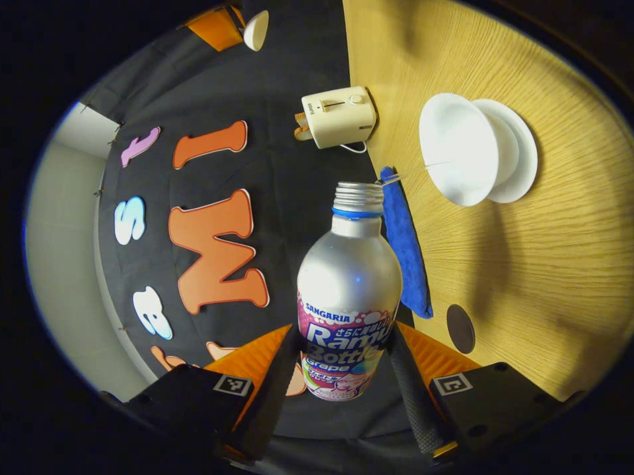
Seen from the camera, the blue cloth located at [405, 251] lies at a depth of 39.8 cm.
From the lens, the dark round coaster located at [460, 328] is about 23.7 cm away.
The distance from the camera to the point at [255, 321] is 52.0 cm.
The distance between the camera and the cream toaster located at [338, 117] comes out to 37.6 cm.
The camera sees the point at [164, 231] at a depth of 58.8 cm.
From the viewpoint of this photo, the point at [166, 307] is 54.0 cm away.
